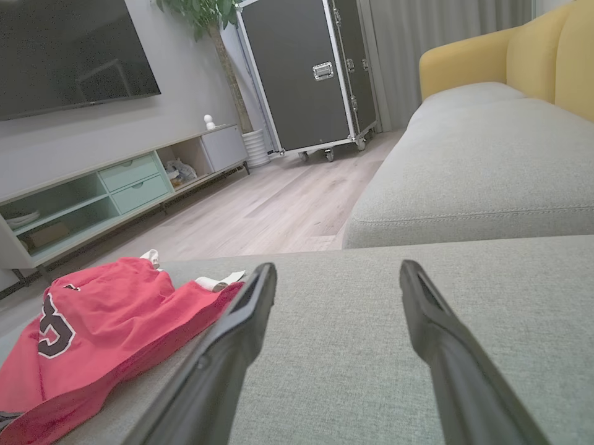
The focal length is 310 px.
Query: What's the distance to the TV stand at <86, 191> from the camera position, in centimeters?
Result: Approximately 206.5 cm.
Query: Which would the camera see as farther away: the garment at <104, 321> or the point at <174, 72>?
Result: The point at <174, 72>.
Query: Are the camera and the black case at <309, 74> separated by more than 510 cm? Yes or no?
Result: No.
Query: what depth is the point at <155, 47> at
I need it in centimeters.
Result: Approximately 278.0 cm.
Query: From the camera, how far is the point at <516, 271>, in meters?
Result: Approximately 0.242 m.
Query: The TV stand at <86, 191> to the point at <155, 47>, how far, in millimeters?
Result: Approximately 1461 mm.
